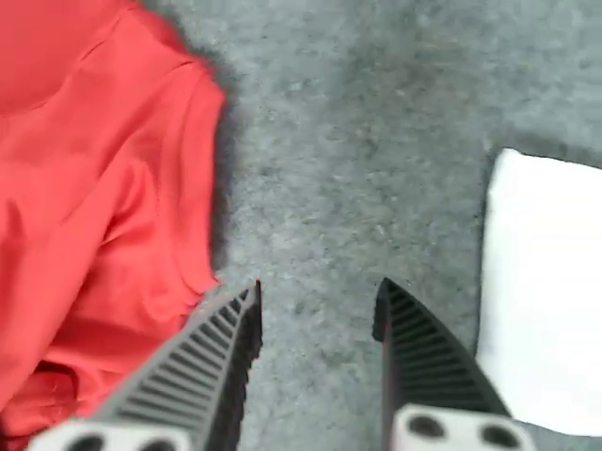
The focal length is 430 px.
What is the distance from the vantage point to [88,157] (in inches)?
7.29

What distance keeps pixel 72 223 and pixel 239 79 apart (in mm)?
97

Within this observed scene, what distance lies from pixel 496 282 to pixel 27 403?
22.7 cm

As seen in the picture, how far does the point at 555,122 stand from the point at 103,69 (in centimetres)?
21.1

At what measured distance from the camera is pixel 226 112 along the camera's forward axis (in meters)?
0.21

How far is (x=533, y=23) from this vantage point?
192 mm

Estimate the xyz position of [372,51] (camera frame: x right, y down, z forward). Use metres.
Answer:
(0.036, -0.078, 0.196)

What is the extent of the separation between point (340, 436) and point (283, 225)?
13.6 centimetres

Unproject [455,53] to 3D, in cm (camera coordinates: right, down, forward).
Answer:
(7.5, -7.7, 19.6)

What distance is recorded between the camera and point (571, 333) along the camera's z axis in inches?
8.63

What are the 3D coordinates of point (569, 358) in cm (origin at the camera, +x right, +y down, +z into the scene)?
(14.4, 7.1, 22.2)

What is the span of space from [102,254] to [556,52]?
225 millimetres

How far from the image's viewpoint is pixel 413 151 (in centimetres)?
21.0

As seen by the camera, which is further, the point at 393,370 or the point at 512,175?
the point at 512,175

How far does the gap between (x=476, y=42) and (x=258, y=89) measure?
0.10m

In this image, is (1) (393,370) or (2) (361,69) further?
(2) (361,69)

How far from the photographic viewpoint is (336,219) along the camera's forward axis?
0.725 ft

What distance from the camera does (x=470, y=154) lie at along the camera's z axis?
210 mm

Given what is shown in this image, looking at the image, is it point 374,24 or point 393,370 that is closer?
point 393,370

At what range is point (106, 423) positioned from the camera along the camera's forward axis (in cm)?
7.5

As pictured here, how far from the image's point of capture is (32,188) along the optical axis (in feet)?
0.60
